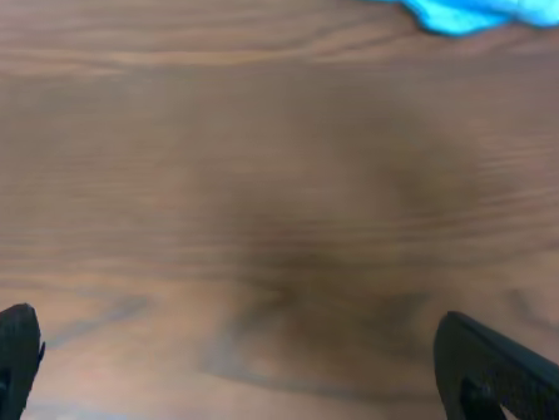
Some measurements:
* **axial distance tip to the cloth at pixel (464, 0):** 10 inches
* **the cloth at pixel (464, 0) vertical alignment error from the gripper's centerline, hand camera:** 3 inches up
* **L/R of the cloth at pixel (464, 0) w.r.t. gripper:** right
